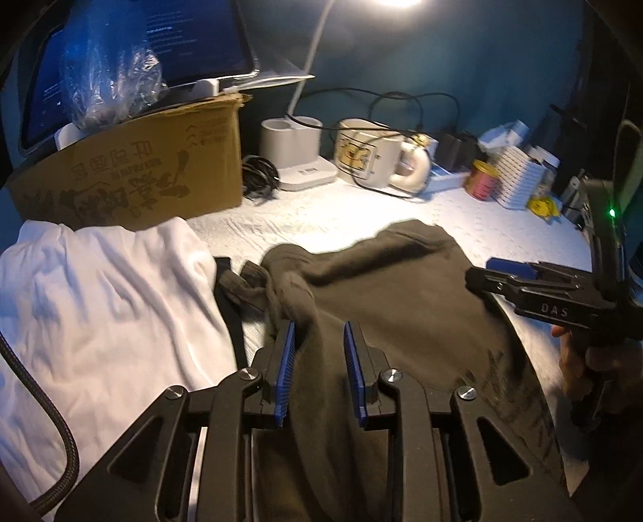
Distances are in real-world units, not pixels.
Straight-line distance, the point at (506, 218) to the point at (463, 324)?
32 centimetres
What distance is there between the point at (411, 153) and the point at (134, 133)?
33 centimetres
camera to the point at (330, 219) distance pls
27 centimetres
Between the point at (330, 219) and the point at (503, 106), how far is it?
42 centimetres
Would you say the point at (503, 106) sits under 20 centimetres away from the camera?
no
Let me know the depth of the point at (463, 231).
30 centimetres
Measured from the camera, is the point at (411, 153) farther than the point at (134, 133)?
yes
